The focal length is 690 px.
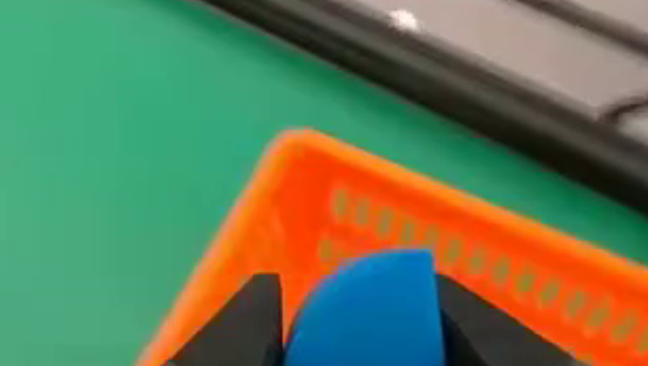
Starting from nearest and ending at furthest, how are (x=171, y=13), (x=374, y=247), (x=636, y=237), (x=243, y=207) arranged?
(x=243, y=207)
(x=374, y=247)
(x=636, y=237)
(x=171, y=13)

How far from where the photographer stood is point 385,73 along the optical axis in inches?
10.71

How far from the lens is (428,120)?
26.9 centimetres

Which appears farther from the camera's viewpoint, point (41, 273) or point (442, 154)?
point (442, 154)

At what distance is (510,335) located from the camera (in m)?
0.085

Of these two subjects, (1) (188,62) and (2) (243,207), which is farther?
(1) (188,62)

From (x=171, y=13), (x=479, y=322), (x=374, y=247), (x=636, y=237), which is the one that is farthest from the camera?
(x=171, y=13)

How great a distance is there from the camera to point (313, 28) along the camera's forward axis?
0.276 metres

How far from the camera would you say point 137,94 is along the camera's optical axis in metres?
0.261

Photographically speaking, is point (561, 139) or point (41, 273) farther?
point (561, 139)

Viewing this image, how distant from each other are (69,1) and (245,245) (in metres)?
0.166

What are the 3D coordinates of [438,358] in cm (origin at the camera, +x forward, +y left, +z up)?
(8.5, -1.4, -2.1)

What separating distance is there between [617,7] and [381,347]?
110.7 centimetres

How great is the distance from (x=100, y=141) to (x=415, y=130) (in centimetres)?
11.7

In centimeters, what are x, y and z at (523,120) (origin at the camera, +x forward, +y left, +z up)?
(25.9, -7.2, 2.3)

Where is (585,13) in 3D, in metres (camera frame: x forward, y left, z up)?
(1.051, -0.382, 0.249)

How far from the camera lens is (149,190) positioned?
0.782ft

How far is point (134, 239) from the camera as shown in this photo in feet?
0.747

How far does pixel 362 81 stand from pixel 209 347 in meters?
0.208

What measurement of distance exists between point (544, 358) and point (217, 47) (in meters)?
0.224

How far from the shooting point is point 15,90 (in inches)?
10.09

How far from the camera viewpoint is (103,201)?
0.234m

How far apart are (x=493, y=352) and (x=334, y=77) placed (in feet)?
0.677
